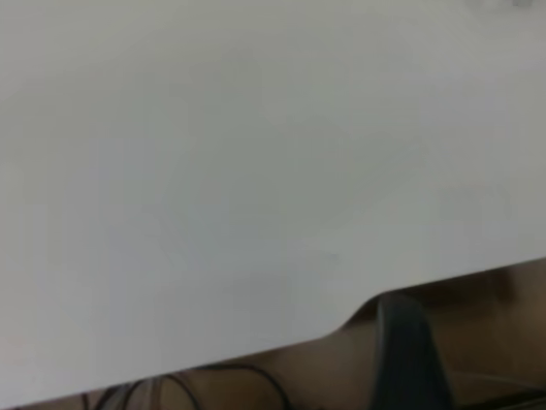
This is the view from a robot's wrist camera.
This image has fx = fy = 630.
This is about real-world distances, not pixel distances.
**Work out how far pixel 488,271 is from pixel 44,213.**
~36.7 cm

**Tell me the distance between pixel 192,375 and pixel 199,206.**
~72.5 cm

**Taking depth into account, what's the distance between pixel 118,384 and pixel 12,294?**
~11.2 cm

**How much more distant from the viewpoint is pixel 192,375 than pixel 118,384?**
~66.7 cm

**Guess how far pixel 12,294 is from the lens.**
~52.1 cm

**Tell me the distance from the viewpoint to pixel 273,62.**
~54.7 cm

